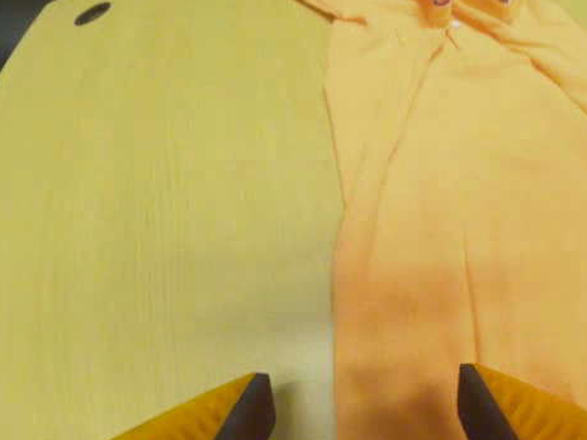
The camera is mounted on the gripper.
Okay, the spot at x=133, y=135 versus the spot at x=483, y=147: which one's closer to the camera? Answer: spot at x=483, y=147
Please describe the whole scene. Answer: An orange piece of clothing lies spread out on the right side of a yellowish table with faint wood grain. The left side of the table is mostly bare, with a dark oval spot near the far corner. Two gripper fingers, orange with dark tips, reach in from the bottom edge.
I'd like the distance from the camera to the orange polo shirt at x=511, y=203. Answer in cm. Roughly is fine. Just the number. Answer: 20
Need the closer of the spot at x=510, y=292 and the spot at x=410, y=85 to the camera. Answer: spot at x=510, y=292
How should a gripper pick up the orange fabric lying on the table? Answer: Pinch a fold or edge of the fabric gently and lift it slowly so it doesn't slip or bunch up.
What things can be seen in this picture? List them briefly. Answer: Table, orange cloth garment, gripper fingers
